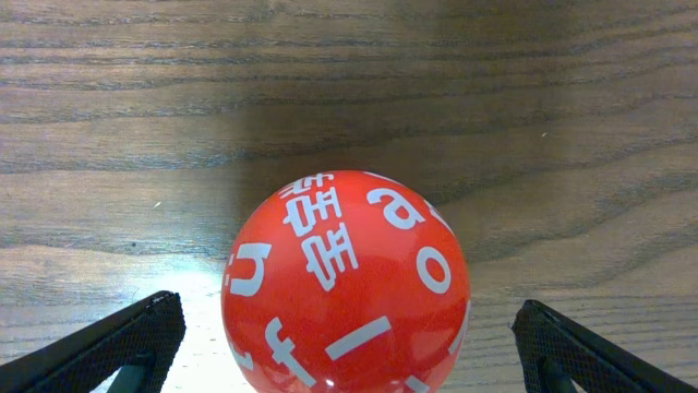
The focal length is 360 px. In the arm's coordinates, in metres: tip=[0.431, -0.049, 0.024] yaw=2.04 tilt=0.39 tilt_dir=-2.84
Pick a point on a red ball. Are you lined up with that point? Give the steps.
Red ball: at (345, 295)
Spot straight below the gripper: (345, 325)
Error right in the picture ≈ -0.001 m
Error up in the picture ≈ 0.017 m
Picture right, in the arm's axes = (cos(yaw), sin(yaw)) = (cos(2.04), sin(2.04)) = (-0.452, 0.892)
Picture up, in the arm's axes = (-sin(yaw), cos(yaw)) = (-0.892, -0.452)
Move = error right × picture right + error up × picture up = -0.001 × (-0.452, 0.892) + 0.017 × (-0.892, -0.452) = (-0.015, -0.009) m
New position = tip + move = (0.431, -0.049) + (-0.015, -0.009) = (0.416, -0.058) m
Distance to move = √((-0.015)² + (-0.009)²) = 0.017 m
Lined up (within 0.02 m)? 0.017 < 0.02, so yes
